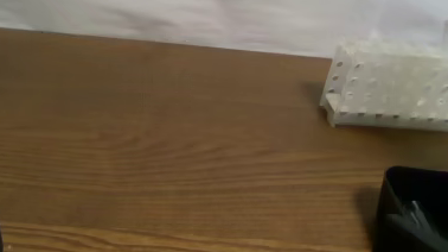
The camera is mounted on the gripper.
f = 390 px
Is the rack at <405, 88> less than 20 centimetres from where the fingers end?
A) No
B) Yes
A) No
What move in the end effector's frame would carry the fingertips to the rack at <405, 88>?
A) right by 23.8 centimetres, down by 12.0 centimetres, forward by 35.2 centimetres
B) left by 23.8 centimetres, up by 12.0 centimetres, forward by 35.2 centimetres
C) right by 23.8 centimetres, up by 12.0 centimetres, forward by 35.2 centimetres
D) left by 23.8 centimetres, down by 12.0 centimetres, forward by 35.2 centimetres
A) right by 23.8 centimetres, down by 12.0 centimetres, forward by 35.2 centimetres
